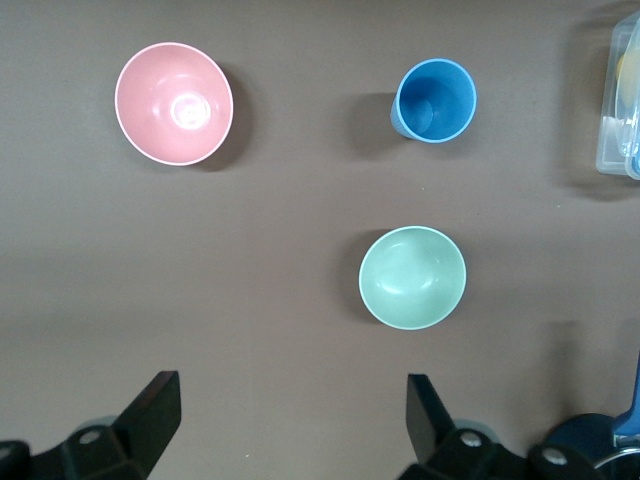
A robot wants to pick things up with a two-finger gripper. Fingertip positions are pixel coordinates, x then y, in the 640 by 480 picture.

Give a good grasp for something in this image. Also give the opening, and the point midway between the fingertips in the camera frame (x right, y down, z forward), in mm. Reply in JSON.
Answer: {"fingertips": [[408, 65], [415, 149]], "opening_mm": 90, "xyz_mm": [99, -148, 427]}

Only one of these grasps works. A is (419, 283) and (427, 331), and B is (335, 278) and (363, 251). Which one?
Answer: A

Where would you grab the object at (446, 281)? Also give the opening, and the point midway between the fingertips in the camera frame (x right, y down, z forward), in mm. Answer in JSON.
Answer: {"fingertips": [[362, 309], [392, 286]], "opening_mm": 52, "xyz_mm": [74, 76, 521]}

